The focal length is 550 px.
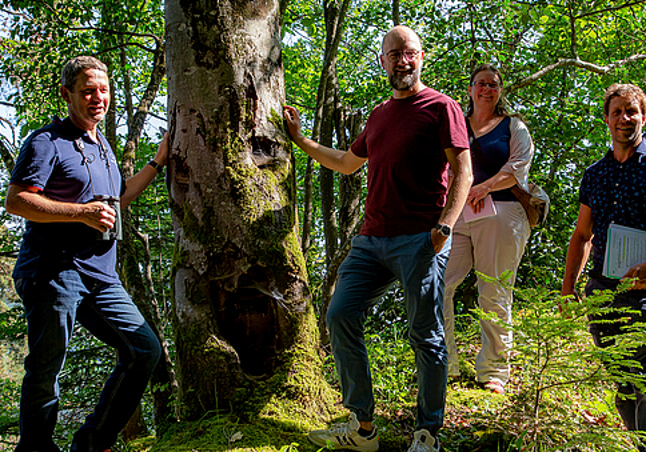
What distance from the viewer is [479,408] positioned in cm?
378

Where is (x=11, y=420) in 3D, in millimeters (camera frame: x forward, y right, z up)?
(7089, -3936, -2470)

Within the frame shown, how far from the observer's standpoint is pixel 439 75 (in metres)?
7.93

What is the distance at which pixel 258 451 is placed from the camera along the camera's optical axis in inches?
112

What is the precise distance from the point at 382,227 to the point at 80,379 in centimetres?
843

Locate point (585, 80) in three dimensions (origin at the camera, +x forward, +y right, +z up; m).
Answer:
(9.83, 4.78, 2.65)

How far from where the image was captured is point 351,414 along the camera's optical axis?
3.10 metres

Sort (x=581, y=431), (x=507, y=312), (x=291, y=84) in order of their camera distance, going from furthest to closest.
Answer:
(x=291, y=84) > (x=507, y=312) > (x=581, y=431)

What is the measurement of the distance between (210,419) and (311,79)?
13.7m

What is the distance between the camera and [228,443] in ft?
9.53

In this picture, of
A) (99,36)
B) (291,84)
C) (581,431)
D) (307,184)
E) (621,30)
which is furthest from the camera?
(291,84)

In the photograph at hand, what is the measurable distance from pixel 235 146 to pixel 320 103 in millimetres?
2190

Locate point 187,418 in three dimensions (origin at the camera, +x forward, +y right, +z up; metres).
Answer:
(3.24, -0.79, -1.13)

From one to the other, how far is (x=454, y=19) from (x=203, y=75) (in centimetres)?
629

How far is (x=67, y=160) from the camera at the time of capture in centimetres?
307

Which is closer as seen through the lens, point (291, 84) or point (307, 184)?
point (307, 184)

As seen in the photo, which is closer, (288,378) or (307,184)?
(288,378)

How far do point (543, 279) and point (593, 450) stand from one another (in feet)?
17.6

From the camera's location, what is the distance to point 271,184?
11.1ft

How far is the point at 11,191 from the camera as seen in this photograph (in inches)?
113

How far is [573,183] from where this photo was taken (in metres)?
8.73

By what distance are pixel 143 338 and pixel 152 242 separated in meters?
7.60

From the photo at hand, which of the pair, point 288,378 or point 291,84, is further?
point 291,84
